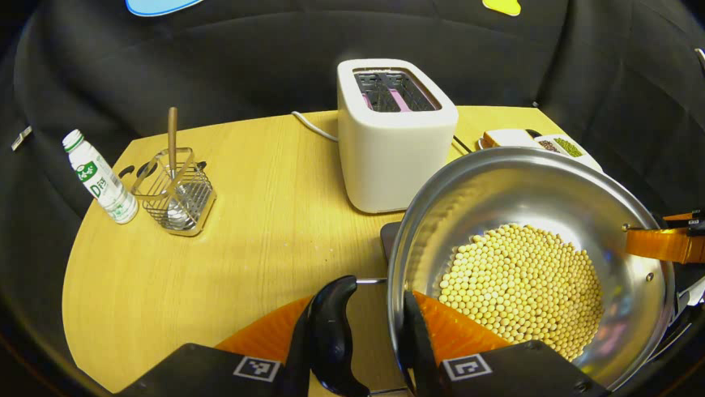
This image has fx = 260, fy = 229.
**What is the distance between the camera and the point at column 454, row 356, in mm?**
Roughly 71 millimeters.

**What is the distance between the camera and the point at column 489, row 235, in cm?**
Roughly 20.1 centimeters.

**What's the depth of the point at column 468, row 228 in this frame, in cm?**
Roughly 19.7 centimeters.

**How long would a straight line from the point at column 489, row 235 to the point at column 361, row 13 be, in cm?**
Roughly 52.3 centimeters.

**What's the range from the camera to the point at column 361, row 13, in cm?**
Roughly 41.1 centimeters.

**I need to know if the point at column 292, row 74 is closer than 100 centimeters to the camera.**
Yes.

